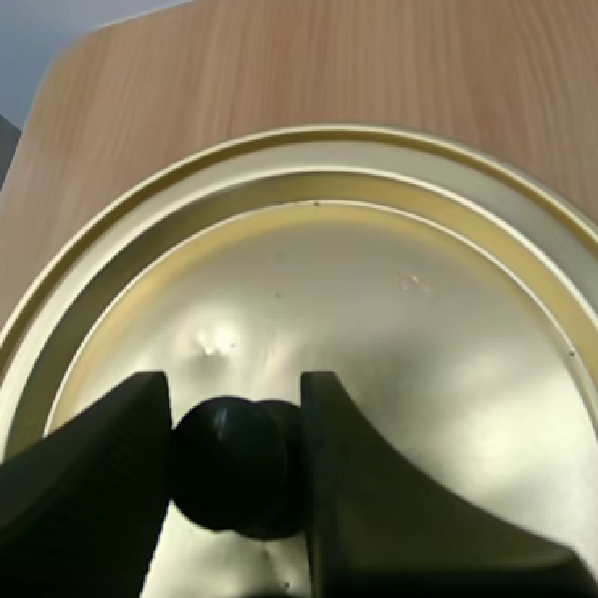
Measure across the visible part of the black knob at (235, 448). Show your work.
Real span: about 2.3 cm
Endpoints: (235, 397), (235, 529)
Span in pixels = 529 - 397 = 132 px
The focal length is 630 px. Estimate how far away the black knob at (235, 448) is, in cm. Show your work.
Depth = focal length * real span / span in pixels = 630 * 2.3 / 132 = 11.0 cm
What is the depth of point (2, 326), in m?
0.35
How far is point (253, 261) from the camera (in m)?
0.17
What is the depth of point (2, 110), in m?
0.55
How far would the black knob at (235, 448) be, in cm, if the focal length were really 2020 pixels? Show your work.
Depth = focal length * real span / span in pixels = 2020 * 2.3 / 132 = 35.2 cm
